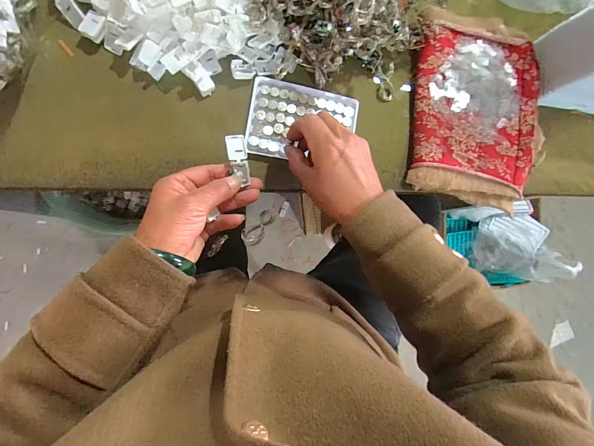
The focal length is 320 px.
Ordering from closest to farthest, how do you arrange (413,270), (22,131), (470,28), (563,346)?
(413,270), (22,131), (470,28), (563,346)

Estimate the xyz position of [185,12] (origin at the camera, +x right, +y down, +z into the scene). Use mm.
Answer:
(-119, -226, 341)

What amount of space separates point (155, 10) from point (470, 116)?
385 mm

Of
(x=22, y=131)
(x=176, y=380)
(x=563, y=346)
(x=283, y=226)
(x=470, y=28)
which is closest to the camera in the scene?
(x=176, y=380)

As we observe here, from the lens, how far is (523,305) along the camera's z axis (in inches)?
46.27

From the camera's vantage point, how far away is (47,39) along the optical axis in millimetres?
338

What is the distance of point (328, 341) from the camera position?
0.760ft

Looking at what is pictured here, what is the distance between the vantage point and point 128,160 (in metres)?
0.351

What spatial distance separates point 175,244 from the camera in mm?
277

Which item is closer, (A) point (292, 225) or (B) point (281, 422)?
(B) point (281, 422)

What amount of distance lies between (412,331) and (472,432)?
13.6cm

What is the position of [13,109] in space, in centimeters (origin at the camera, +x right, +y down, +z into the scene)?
(-29.7, -11.9, 33.4)

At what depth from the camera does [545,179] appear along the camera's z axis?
0.467 meters

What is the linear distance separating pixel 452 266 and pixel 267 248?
32.25 inches

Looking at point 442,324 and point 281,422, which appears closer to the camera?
point 281,422

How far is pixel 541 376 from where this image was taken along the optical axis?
0.851ft

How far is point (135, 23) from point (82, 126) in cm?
12.4

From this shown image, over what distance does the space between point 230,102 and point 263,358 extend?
11.15 inches

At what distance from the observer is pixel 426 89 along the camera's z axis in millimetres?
400

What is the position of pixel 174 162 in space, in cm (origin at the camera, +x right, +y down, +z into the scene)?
(-13.9, -6.8, 36.1)

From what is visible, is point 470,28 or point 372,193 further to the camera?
point 470,28

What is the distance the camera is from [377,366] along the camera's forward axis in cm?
21.3

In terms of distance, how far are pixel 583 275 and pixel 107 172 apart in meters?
1.657
